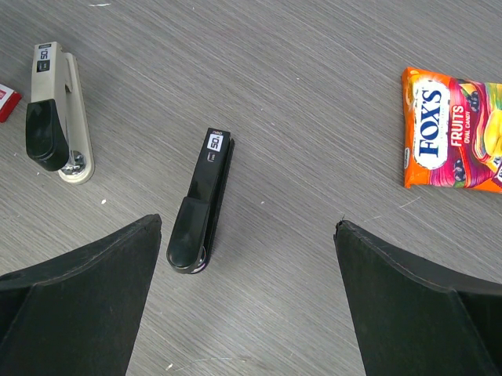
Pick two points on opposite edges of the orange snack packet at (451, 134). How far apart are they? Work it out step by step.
True span ≈ 12.1 cm
Opposite edges: (451, 77), (451, 186)
Span in pixels = 186 - 77 = 109 px
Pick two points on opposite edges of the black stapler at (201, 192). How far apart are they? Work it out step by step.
True span ≈ 14.2 cm
Opposite edges: (184, 272), (215, 129)
Span in pixels = √((215 - 184)² + (272 - 129)²) = 146 px
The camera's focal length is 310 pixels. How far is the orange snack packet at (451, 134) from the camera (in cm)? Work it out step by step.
Distance = focal length × true span / span in pixels = 310 × 12.1 / 109 = 34.4 cm
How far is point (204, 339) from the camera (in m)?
0.315
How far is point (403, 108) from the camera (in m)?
0.358
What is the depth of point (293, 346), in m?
0.317
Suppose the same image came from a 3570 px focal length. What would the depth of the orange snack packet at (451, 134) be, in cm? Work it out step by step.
Distance = focal length × true span / span in pixels = 3570 × 12.1 / 109 = 396.3 cm
